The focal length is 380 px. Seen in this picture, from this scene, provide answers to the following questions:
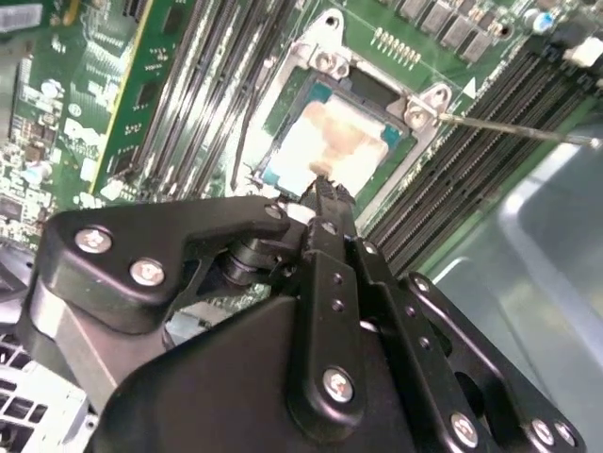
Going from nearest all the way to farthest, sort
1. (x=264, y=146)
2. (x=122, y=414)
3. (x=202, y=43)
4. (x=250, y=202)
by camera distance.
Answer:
(x=122, y=414) < (x=250, y=202) < (x=202, y=43) < (x=264, y=146)

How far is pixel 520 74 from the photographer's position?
153 millimetres

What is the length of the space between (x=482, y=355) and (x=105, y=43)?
17.7cm

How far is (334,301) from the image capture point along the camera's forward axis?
0.274ft

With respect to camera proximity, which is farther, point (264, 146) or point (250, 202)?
point (264, 146)

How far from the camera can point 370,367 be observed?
80 millimetres

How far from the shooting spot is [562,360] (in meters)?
0.133

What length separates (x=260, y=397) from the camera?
0.061m

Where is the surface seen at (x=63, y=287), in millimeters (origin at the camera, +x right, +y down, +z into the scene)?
(-41, 11, 65)

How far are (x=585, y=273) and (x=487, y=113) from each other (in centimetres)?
7.6

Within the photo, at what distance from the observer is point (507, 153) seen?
0.573 ft

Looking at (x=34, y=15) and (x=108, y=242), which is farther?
(x=34, y=15)

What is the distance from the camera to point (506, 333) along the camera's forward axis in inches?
6.22

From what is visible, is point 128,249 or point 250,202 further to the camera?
point 250,202

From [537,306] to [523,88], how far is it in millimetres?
91

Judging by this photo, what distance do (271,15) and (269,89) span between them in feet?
0.092

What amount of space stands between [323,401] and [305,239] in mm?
60

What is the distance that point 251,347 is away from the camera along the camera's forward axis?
0.069 meters

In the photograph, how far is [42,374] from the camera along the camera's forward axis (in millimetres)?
232

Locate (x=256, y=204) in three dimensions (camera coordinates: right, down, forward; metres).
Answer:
(-0.013, -0.006, 0.112)

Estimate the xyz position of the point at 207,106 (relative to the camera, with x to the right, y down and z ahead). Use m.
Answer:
(-0.040, -0.052, 0.164)

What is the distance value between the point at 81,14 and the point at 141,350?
14.5cm

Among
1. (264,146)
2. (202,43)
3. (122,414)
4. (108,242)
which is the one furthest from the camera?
(264,146)
